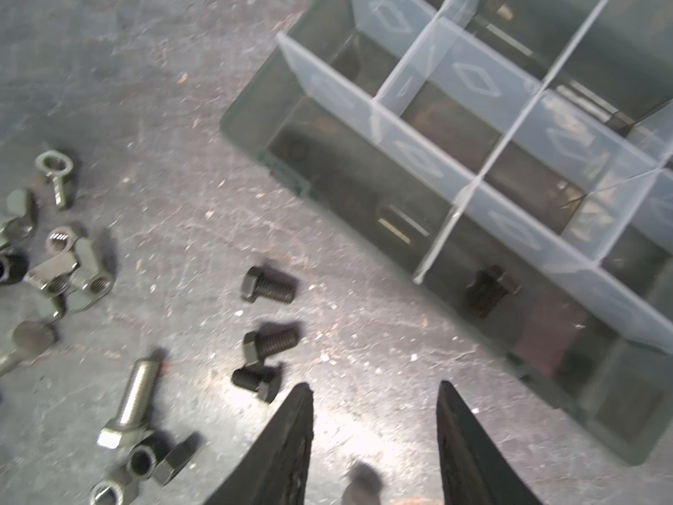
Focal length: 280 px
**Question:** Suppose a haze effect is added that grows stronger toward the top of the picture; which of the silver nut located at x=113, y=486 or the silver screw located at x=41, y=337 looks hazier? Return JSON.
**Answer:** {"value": "the silver screw"}

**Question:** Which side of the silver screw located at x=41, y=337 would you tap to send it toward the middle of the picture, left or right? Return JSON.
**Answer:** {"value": "left"}

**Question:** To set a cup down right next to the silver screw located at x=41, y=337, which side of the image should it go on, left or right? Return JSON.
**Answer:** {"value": "left"}

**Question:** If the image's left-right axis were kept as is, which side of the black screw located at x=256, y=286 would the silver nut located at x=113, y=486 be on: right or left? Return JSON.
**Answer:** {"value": "left"}

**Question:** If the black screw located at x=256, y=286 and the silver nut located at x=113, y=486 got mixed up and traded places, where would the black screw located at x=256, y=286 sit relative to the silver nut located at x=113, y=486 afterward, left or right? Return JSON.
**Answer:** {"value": "left"}

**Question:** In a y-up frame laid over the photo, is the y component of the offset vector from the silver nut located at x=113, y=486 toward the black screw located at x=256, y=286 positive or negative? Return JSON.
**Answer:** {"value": "positive"}

